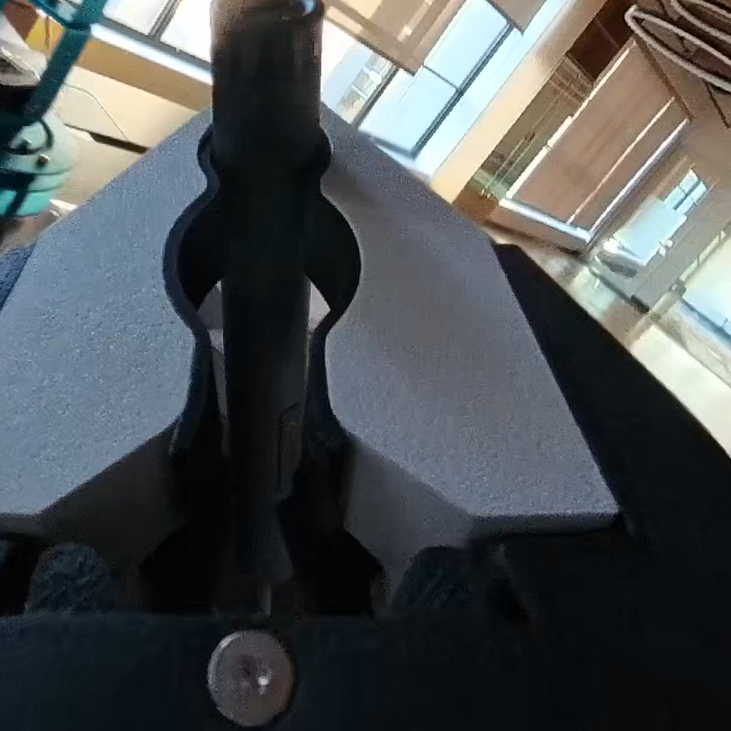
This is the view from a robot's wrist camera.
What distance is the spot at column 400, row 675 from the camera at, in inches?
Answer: 2.3 in, roughly.
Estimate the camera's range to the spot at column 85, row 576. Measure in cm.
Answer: Roughly 6.3 cm.
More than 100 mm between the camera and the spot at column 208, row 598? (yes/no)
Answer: yes
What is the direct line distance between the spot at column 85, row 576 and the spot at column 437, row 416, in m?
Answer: It comes to 0.035 m.
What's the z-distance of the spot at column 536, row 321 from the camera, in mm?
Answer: Its depth is about 88 mm.
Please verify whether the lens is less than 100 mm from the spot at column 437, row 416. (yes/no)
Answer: yes
